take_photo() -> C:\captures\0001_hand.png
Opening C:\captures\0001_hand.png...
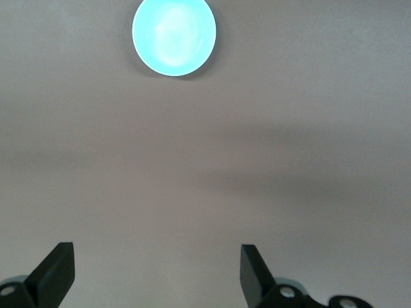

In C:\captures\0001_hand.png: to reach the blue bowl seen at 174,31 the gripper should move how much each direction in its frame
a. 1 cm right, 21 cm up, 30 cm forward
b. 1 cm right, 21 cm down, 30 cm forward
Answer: a.
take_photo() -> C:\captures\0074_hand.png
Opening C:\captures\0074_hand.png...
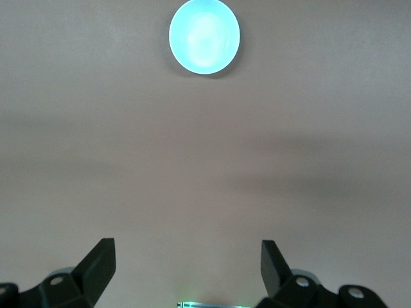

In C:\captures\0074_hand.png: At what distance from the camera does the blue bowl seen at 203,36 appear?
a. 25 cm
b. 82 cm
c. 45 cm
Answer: c.
